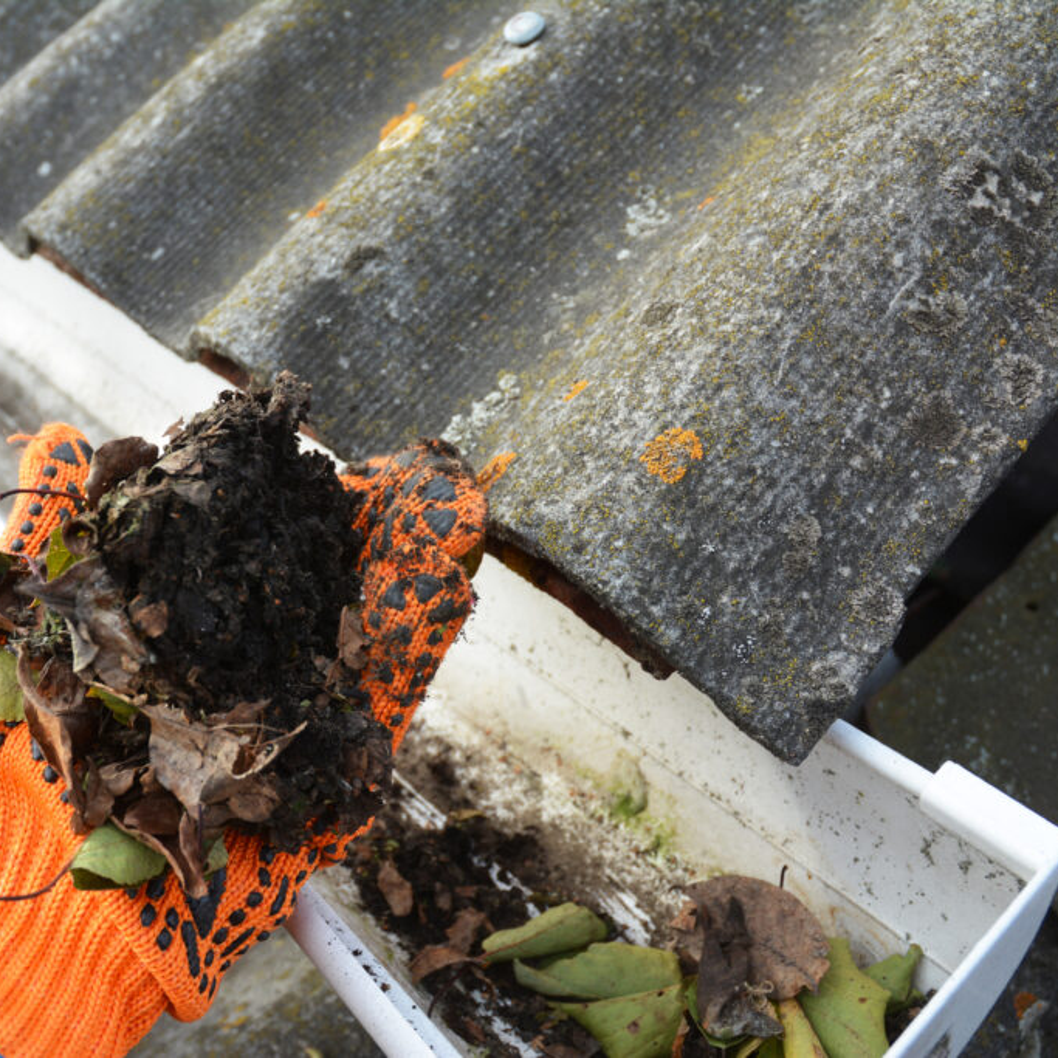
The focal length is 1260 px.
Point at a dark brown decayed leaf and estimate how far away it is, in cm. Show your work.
Location: (54, 719)
Edge pixels: (28, 652), (84, 817)
Apparent span = √((84 − 28)² + (817 − 652)²) = 174 px
Actual span ≈ 5.3 cm
Depth = focal length × actual span / apparent span = 1260 × 5.3 / 174 = 38.4 cm
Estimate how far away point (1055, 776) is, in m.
0.519
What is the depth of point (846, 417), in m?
0.402
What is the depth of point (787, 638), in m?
0.388
